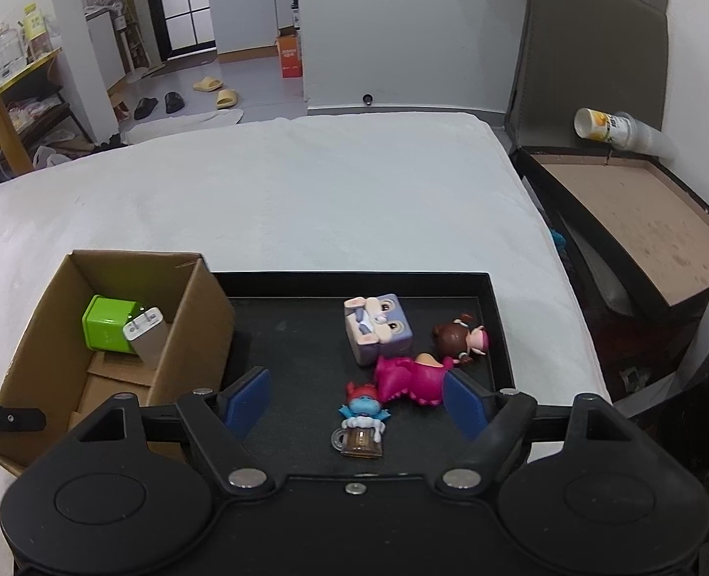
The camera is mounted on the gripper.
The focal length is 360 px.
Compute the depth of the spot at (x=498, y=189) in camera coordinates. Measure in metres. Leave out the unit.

0.443

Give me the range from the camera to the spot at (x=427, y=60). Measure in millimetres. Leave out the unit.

1287

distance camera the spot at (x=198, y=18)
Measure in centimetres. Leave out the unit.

220.4

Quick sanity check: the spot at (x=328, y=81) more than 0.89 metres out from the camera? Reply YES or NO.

YES

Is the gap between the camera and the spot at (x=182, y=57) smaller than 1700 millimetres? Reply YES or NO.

NO

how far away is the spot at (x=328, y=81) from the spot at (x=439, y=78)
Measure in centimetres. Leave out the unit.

47.6

